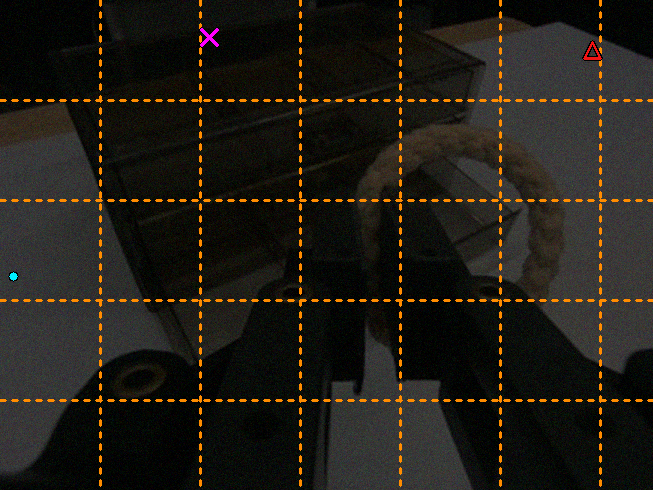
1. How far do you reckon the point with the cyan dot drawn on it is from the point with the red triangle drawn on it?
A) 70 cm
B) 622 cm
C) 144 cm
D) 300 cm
A) 70 cm
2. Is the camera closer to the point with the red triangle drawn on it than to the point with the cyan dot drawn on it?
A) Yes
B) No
B) No
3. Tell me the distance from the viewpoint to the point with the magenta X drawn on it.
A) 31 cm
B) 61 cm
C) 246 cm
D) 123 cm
A) 31 cm
